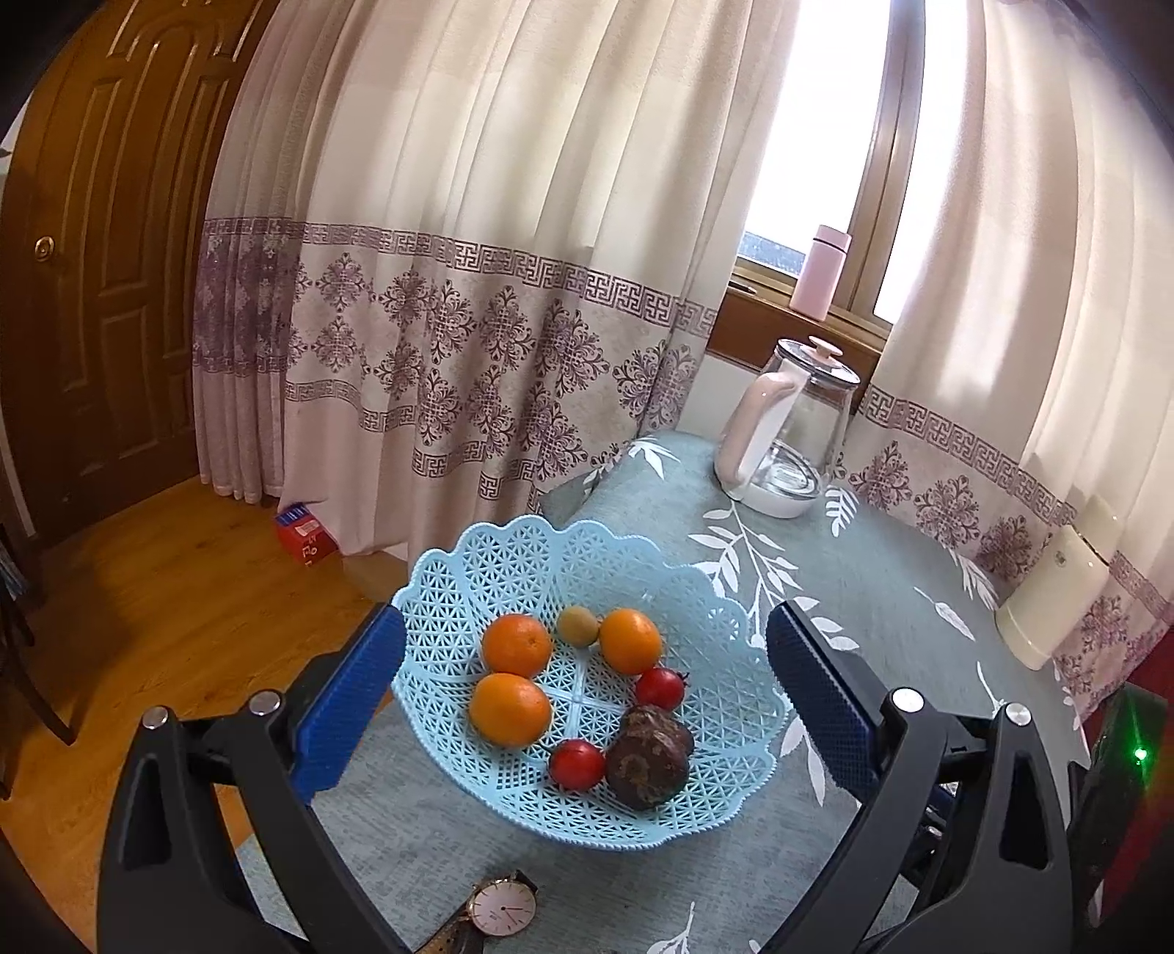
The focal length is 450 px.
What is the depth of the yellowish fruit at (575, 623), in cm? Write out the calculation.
Real size ≈ 2.9 cm
Edges: (562, 610), (594, 642)
Size in pixels = √((594 − 562)² + (642 − 610)²) = 45 px
Depth = focal length × real size / size in pixels = 450 × 2.9 / 45 = 29.0 cm
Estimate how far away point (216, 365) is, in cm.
96.9
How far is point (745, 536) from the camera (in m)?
0.446
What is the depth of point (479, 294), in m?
0.719
